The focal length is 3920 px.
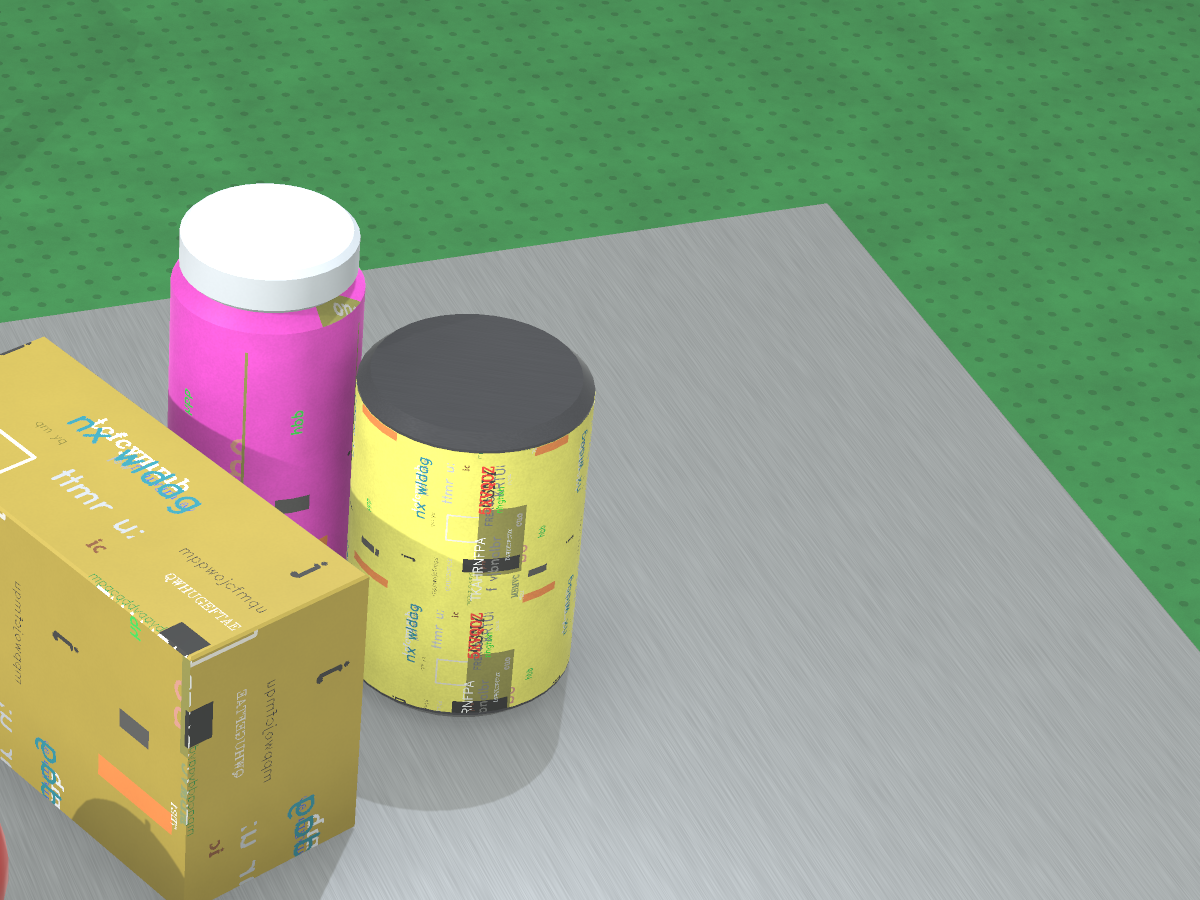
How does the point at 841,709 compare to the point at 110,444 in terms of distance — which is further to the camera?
the point at 841,709

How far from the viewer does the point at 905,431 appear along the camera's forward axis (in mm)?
1400

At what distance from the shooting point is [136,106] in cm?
321.0

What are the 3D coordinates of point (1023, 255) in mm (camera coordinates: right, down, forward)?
(338, -155, 3130)

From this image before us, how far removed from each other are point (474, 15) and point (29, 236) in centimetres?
52.8

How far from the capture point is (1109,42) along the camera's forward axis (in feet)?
11.28

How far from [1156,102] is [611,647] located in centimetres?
215.7

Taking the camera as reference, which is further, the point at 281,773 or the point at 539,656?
the point at 539,656

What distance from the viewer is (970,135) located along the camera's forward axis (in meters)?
3.28

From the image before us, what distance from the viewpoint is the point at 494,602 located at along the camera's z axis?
3.990 feet

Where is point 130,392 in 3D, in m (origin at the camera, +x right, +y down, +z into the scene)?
(-0.165, -0.020, 1.380)

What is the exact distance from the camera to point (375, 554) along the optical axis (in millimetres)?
1219

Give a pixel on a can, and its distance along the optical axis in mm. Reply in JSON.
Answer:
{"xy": [469, 510], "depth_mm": 1194}

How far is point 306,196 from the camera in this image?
1.22 metres

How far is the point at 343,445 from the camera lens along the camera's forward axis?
123.6cm

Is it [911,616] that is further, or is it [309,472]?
[911,616]

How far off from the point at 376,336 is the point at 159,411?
0.305ft

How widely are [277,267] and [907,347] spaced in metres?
0.33
